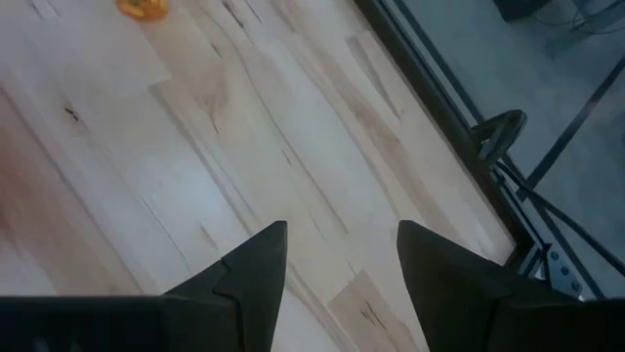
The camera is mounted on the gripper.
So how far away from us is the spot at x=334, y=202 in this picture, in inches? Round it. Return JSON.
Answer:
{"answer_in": 11}
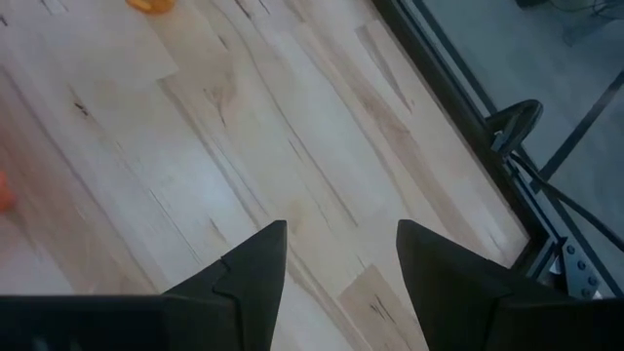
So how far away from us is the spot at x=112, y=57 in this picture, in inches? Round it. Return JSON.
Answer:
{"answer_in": 9}
